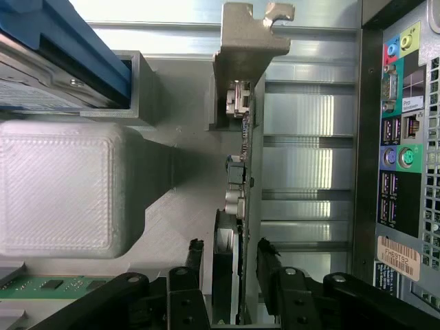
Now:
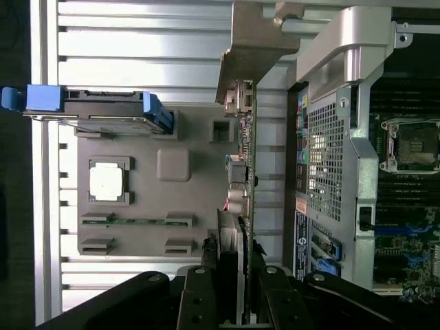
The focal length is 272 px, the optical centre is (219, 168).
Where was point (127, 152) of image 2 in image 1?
hidden
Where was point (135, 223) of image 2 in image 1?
[60, 292]
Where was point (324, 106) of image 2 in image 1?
out of view
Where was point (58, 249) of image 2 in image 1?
out of view
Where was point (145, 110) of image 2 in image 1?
out of view
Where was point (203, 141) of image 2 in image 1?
[195, 128]
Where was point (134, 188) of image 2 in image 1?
hidden
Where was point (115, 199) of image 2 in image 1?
hidden
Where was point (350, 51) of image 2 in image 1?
out of view
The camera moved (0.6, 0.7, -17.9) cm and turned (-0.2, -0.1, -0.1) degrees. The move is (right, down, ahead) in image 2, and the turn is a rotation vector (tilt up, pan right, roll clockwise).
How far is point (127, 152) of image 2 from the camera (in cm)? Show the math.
Match in image 1: hidden, so can't triangulate
Depth by eye ≈ 36.7 cm
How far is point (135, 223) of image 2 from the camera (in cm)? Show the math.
Match in image 1: (60, 292)
Lens distortion: small
Without the rotation = (60, 292) rotated by (0.2, 0.1, 0.1) degrees = (61, 290)
Parallax in x = 61 - 135 = -74 px
Pixels from centre = 61 - 219 = -158 px
Depth = (focal length · move right - pixels from centre · move ahead) / parallax = (272 · 0.6 - (-158) · (-17.9)) / (-74) = (163.2 - 2828.2) / (-74) = -2665 / (-74) = 36.0 cm
